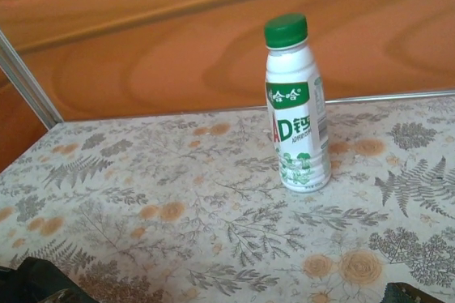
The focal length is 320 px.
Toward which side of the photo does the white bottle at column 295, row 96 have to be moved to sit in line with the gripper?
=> Left.
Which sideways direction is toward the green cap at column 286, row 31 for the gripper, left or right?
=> Right.
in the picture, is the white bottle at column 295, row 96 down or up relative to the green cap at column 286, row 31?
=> Down.
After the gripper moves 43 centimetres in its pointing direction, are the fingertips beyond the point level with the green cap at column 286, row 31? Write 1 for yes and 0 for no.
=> 1
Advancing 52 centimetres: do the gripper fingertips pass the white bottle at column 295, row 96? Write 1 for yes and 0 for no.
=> 1
